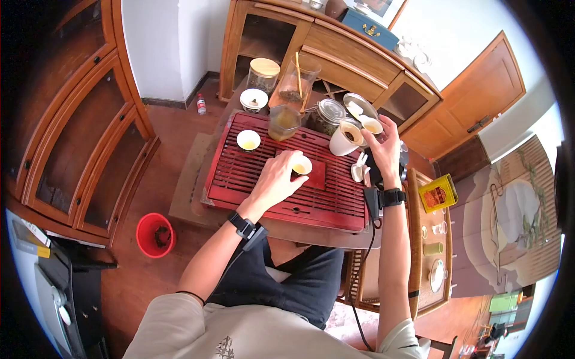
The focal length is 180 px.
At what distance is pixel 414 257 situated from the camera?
59.4cm

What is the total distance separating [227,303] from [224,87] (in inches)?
47.63

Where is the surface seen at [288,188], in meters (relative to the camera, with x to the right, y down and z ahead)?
(0.002, 0.002, 0.391)

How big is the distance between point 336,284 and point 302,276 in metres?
0.135

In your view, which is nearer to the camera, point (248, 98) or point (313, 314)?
point (313, 314)

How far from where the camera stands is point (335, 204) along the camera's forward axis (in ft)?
1.515

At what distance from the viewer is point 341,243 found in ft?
1.570

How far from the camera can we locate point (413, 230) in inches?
25.79

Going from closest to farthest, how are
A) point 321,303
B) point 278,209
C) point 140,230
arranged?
point 278,209 → point 321,303 → point 140,230

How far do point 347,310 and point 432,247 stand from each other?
71.6cm

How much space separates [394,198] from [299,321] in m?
0.357

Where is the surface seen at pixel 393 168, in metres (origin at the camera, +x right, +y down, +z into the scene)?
(0.223, -0.040, 0.341)

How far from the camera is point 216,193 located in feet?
1.259

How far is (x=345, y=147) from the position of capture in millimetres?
441

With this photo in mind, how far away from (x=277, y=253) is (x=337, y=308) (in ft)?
1.904

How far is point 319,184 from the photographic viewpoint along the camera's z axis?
46.6 cm

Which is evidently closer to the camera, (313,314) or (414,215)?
(313,314)

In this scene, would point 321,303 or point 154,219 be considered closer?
point 321,303

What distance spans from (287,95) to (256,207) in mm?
425

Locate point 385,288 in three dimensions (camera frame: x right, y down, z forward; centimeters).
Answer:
(20.9, 21.5, 31.0)

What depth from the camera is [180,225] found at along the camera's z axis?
895 mm

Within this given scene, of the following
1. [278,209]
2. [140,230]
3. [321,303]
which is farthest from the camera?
[140,230]

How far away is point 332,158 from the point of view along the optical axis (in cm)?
51.8
